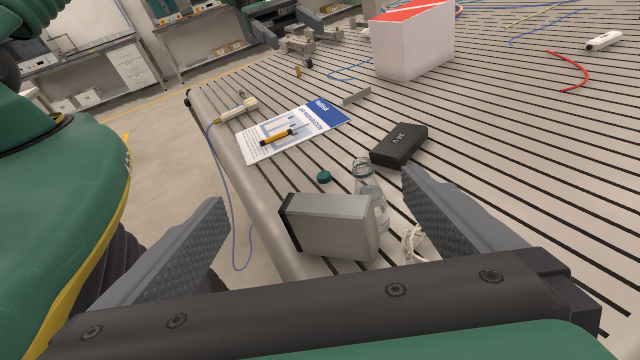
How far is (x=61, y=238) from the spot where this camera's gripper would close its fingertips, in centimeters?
21.8

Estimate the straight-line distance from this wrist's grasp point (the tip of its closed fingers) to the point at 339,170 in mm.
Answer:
452

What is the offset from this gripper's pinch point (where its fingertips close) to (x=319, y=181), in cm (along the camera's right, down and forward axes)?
(0.3, -0.9, 42.7)

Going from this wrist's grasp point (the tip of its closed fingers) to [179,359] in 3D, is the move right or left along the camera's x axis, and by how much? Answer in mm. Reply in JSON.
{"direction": "left", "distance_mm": 23}

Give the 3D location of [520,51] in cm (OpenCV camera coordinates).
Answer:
(57.2, -36.7, 84.5)

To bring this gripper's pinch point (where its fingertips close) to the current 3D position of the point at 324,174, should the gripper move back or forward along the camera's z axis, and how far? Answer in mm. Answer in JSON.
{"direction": "forward", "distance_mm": 430}

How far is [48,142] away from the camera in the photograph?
423 millimetres

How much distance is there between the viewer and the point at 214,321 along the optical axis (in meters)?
0.07

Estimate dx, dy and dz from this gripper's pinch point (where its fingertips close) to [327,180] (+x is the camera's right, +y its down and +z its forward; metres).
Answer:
(0.020, -0.011, 0.423)

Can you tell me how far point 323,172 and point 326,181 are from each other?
0.02 meters

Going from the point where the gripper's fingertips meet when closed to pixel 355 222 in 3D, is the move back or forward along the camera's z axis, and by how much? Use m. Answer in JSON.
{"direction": "forward", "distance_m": 0.202}

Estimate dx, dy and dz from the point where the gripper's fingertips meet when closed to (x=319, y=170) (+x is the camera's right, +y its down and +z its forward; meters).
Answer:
(0.003, -0.033, 0.467)

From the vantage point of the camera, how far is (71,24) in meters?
4.74

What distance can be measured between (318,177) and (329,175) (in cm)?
2.3

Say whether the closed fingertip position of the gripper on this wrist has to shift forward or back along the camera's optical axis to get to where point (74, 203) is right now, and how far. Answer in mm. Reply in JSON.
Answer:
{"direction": "forward", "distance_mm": 86}

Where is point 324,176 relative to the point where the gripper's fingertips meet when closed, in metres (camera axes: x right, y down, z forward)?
(0.014, -0.019, 0.425)

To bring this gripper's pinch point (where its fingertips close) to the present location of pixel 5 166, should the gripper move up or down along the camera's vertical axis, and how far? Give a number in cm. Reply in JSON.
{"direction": "up", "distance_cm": 2.9}

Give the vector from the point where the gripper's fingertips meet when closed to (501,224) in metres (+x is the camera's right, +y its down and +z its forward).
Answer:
(0.066, 0.003, -0.084)

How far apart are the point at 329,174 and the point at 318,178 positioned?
0.02 m

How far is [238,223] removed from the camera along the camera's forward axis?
192.1 centimetres
